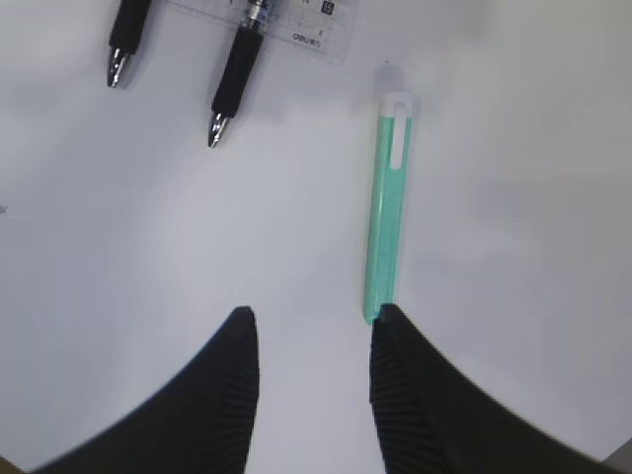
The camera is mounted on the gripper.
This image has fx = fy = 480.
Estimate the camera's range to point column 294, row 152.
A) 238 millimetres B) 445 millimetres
A
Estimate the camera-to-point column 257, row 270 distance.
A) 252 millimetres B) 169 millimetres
A
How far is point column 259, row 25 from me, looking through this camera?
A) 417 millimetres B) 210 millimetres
B
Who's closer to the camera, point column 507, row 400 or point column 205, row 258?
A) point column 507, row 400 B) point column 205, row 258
B
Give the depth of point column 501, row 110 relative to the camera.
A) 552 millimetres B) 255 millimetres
B
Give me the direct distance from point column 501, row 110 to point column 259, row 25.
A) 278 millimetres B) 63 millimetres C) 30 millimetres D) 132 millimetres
D
